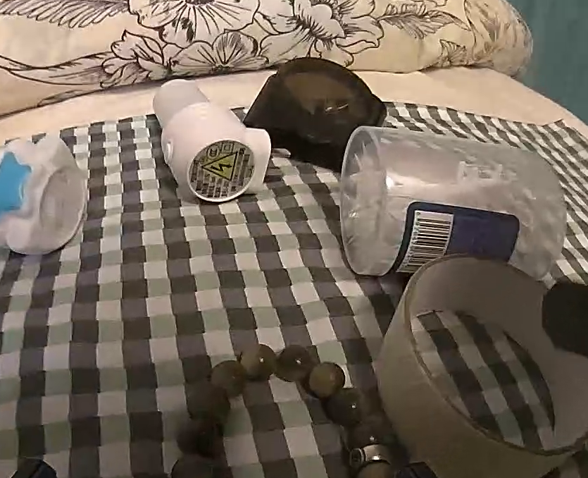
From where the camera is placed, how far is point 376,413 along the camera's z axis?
131mm

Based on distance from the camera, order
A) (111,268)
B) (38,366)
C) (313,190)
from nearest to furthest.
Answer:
1. (38,366)
2. (111,268)
3. (313,190)

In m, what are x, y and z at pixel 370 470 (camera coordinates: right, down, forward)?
(0.024, 0.064, 0.111)

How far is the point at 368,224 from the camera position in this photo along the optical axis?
162 millimetres

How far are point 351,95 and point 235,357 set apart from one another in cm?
15.8

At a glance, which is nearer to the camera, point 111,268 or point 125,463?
point 125,463

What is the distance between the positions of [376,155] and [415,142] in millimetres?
20

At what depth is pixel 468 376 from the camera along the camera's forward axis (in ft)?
0.481

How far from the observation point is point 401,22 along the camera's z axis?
40.4 cm

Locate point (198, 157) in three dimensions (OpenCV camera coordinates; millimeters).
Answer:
(-42, -38, 192)

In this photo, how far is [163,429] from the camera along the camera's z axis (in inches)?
4.51

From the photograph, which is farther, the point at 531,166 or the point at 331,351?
the point at 531,166

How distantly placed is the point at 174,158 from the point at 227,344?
98 millimetres

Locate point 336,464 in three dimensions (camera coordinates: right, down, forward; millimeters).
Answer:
(14, 65, 115)

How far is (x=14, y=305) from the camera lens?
0.144 metres

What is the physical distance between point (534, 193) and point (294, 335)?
11.6cm

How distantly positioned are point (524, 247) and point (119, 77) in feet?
1.010

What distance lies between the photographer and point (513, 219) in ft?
0.507

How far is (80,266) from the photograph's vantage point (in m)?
0.165

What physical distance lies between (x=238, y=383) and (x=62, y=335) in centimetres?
6.6

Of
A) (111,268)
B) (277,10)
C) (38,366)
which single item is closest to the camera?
(38,366)

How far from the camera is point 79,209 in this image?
18.4cm

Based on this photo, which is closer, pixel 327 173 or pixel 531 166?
pixel 531 166
